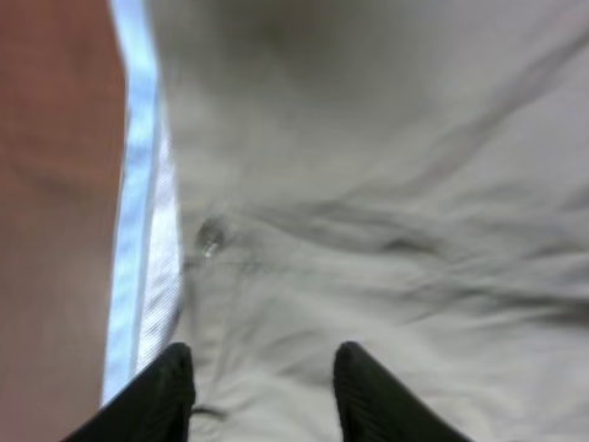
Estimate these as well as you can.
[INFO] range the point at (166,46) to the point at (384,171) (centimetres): 14
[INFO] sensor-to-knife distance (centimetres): not in the image
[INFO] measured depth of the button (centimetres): 23
